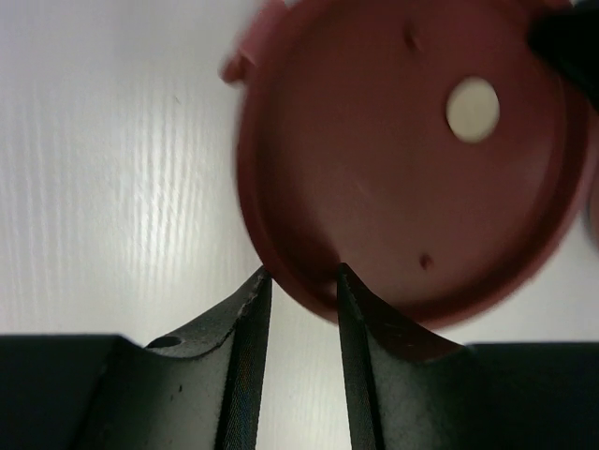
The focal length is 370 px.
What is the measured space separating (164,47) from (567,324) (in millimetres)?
315

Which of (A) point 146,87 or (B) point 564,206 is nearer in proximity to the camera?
(B) point 564,206

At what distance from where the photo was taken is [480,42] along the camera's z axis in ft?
0.439

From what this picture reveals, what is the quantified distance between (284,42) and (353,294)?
83 millimetres

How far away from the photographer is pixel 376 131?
0.137m

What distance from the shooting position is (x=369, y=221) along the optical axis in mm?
143

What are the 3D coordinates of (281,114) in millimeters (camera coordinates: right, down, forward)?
(-8, -39, 128)

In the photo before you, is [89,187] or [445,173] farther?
[89,187]

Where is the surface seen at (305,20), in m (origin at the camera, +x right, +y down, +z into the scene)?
(0.000, -0.067, 0.119)

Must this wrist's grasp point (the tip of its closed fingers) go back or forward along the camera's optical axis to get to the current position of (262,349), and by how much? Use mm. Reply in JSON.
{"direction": "back", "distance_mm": 29}

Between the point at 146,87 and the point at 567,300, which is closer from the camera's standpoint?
the point at 146,87

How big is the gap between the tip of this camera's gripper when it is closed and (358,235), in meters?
0.028

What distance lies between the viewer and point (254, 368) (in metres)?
0.100

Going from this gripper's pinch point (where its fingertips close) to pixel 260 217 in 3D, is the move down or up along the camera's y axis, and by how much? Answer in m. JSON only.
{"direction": "up", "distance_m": 0.022}

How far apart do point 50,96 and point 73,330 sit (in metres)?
0.121

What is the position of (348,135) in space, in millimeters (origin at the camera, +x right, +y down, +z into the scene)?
(16, -34, 136)

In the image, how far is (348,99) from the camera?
13.2 centimetres

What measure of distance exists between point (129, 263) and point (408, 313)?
14.3 centimetres

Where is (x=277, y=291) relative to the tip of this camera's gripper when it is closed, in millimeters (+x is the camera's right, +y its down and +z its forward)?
(-14, 19, 64)

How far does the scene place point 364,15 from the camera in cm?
12.6

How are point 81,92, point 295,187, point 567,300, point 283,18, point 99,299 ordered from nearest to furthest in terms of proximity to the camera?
point 283,18, point 295,187, point 81,92, point 99,299, point 567,300

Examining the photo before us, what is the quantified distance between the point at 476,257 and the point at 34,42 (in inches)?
8.30

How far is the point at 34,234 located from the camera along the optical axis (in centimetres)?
18.0

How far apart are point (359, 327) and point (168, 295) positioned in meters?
0.148

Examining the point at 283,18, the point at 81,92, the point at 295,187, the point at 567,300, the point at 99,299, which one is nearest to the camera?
the point at 283,18

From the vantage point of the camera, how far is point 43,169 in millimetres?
172

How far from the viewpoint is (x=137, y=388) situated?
0.040 meters
